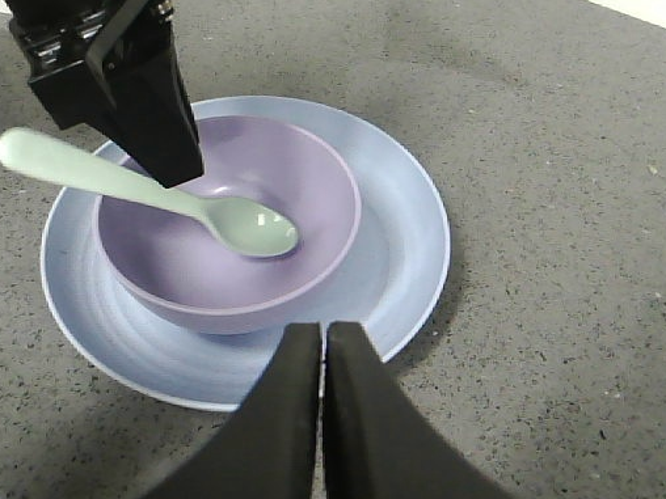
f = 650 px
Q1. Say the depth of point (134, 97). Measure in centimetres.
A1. 26.6

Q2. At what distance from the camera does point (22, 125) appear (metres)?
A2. 0.458

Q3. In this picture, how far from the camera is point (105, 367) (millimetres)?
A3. 309

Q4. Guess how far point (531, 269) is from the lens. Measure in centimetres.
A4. 39.8

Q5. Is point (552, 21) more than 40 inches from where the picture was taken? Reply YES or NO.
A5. NO.

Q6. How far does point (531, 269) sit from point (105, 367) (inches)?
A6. 9.8

